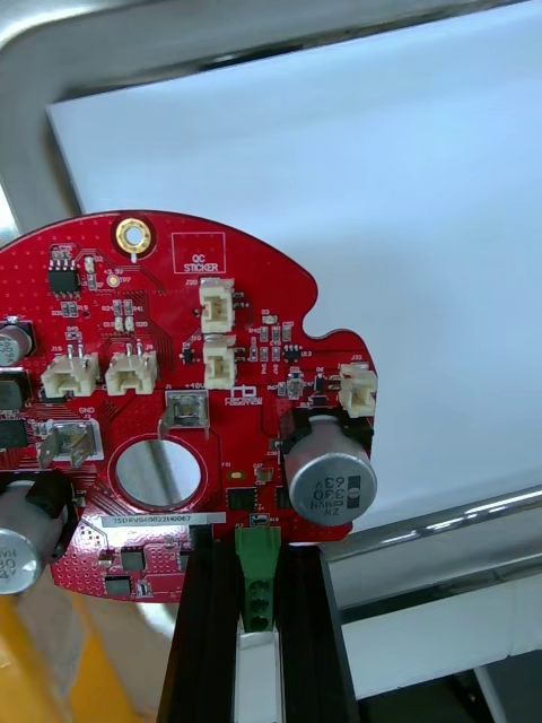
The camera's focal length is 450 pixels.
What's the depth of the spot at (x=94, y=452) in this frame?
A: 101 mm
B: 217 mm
A: 101 mm
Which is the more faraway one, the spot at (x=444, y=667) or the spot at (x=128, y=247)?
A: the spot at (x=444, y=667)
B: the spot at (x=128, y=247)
A: the spot at (x=444, y=667)
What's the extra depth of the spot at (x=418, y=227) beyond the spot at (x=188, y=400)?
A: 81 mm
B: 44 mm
A: 81 mm
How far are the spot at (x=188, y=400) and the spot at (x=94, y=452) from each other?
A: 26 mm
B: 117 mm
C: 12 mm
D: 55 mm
A: 26 mm
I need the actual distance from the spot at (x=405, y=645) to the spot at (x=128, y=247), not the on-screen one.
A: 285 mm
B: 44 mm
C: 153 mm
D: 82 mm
A: 285 mm
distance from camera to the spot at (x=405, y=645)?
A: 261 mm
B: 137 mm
A: 261 mm
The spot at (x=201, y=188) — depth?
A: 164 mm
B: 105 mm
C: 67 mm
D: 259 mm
A: 164 mm
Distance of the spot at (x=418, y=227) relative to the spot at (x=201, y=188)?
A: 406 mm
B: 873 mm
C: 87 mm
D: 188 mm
C: 87 mm
